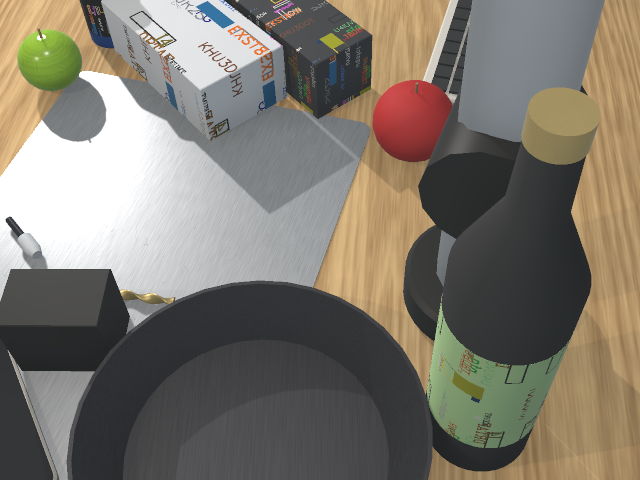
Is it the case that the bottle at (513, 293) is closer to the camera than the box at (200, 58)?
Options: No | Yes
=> Yes
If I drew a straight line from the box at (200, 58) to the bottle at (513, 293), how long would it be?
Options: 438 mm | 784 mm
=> 438 mm
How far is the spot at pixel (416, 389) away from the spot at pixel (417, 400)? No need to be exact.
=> 7 mm.
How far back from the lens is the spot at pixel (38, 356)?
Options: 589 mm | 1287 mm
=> 589 mm
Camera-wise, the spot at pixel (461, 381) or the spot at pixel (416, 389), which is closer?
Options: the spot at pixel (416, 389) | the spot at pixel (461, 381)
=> the spot at pixel (461, 381)
